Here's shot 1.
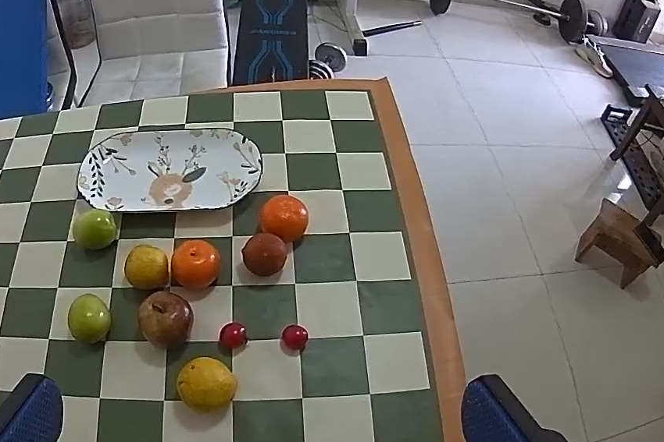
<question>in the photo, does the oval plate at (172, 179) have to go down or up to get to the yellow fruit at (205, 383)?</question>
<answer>down</answer>
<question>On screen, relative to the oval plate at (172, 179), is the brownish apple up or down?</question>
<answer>down</answer>
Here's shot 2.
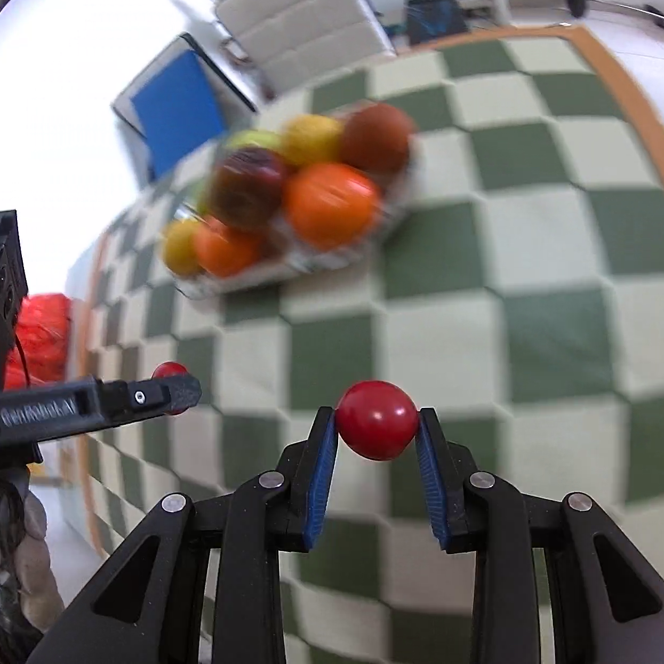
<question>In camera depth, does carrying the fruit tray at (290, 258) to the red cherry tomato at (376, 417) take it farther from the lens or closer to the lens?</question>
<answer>closer</answer>
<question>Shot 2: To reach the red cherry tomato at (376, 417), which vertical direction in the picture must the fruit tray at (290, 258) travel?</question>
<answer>down</answer>
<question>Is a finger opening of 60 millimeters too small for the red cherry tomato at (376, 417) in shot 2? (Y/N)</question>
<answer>N</answer>
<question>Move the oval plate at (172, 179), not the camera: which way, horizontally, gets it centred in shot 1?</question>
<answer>right</answer>
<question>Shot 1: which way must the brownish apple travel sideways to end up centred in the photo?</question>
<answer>right</answer>
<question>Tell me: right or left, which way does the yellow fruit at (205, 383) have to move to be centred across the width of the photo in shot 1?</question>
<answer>right</answer>
